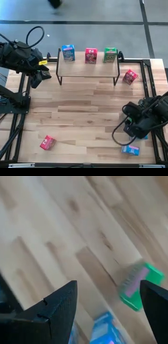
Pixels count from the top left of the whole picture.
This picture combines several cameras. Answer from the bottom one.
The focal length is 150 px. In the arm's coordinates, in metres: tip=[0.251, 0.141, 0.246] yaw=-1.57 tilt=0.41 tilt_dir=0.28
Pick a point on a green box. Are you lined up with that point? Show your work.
Green box: pixel (135, 298)
Spot straight below the gripper: (113, 271)
Error right in the image ≈ 0.035 m
Error up in the image ≈ -0.038 m
Image right, in the arm's axes = (cos(yaw), sin(yaw)) = (cos(-1.57), sin(-1.57)) = (0.001, -1.000)
Image up, in the arm's axes = (-sin(yaw), cos(yaw)) = (1.000, 0.001)
Move = error right * image right + error up * image up = 0.035 * (0.001, -1.000) + (-0.038) * (1.000, 0.001) = (-0.038, -0.035) m
Target = tip + move = (0.251, 0.141) + (-0.038, -0.035) = (0.213, 0.106) m
Distance to move = sqrt((-0.038)^2 + (-0.035)^2) = 0.052 m
Lined up (within 0.02 m)? 0.052 >= 0.02, so no
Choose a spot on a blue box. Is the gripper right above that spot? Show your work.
Blue box: pixel (104, 327)
Spot straight below the gripper: (113, 271)
Error right in the image ≈ -0.015 m
Error up in the image ≈ -0.100 m
Image right, in the arm's axes = (cos(yaw), sin(yaw)) = (cos(-1.57), sin(-1.57)) = (0.001, -1.000)
Image up, in the arm's axes = (-sin(yaw), cos(yaw)) = (1.000, 0.001)
Move = error right * image right + error up * image up = -0.015 * (0.001, -1.000) + (-0.100) * (1.000, 0.001) = (-0.100, 0.015) m
Target = tip + move = (0.251, 0.141) + (-0.100, 0.015) = (0.151, 0.156) m
Distance to move = sqrt((-0.100)^2 + 0.015^2) = 0.101 m
Lined up (within 0.02 m)? 0.101 >= 0.02, so no
